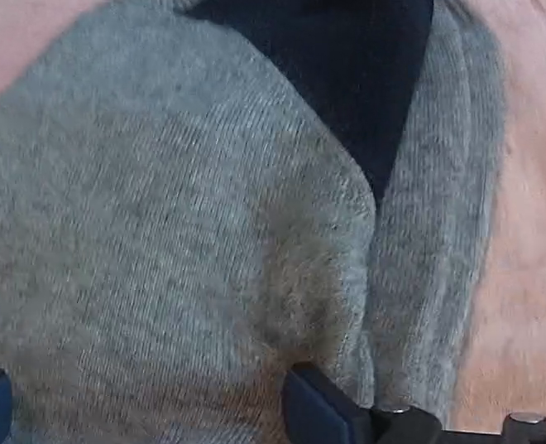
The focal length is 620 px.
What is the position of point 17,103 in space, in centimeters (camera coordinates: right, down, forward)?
(-10.0, -4.8, 22.6)

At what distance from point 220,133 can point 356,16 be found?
81 mm

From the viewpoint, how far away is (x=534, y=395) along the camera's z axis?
5.57 inches

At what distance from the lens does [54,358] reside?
157 mm

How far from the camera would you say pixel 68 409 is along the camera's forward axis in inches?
5.83

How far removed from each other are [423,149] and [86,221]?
0.344ft

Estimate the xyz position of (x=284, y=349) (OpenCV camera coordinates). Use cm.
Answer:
(0.3, 3.1, 14.7)

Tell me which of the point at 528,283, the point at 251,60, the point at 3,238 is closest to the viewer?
the point at 528,283

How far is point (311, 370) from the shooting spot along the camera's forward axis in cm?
13.2

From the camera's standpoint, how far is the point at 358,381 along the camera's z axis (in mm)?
141

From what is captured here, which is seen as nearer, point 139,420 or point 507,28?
point 139,420

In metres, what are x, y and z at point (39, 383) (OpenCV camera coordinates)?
(-0.062, 0.044, 0.153)

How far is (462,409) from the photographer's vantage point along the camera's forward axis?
5.70 inches

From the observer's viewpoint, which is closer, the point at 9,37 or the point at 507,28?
the point at 507,28

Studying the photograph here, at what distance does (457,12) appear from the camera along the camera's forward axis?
25.2 centimetres

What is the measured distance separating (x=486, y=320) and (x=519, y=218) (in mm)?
40

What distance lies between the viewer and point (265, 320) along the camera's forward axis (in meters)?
0.152

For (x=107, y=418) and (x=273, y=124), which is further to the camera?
(x=273, y=124)

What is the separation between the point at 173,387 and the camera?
0.149 m

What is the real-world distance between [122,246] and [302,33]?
0.367ft

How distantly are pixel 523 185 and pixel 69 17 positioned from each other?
1.118 feet

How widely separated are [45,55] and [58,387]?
164 mm

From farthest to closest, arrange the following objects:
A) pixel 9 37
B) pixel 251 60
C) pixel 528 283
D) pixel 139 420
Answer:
pixel 9 37, pixel 251 60, pixel 528 283, pixel 139 420
